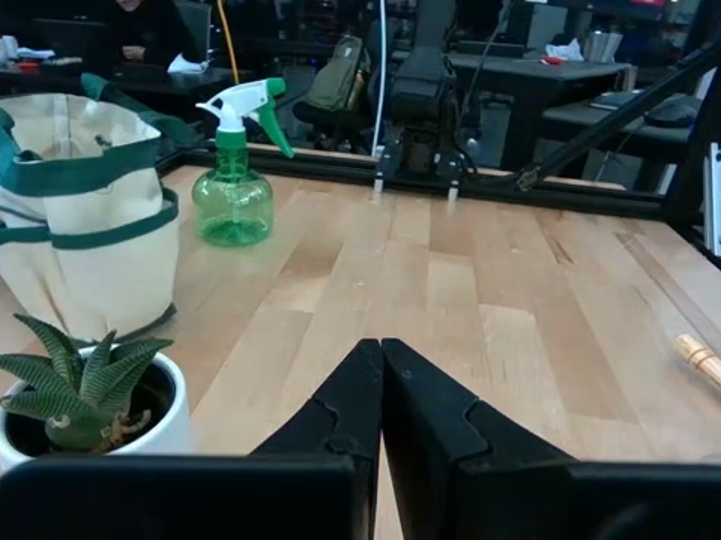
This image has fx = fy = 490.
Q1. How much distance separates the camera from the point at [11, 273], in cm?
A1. Maybe 28.5 centimeters.

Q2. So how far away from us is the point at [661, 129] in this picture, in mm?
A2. 1051 millimeters, roughly.

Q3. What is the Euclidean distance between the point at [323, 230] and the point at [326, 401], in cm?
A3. About 51.4 centimeters apart.

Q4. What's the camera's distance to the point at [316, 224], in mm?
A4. That's 594 millimeters.

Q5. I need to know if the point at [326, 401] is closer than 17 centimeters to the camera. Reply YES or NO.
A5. YES.

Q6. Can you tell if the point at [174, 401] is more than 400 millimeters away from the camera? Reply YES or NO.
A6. NO.

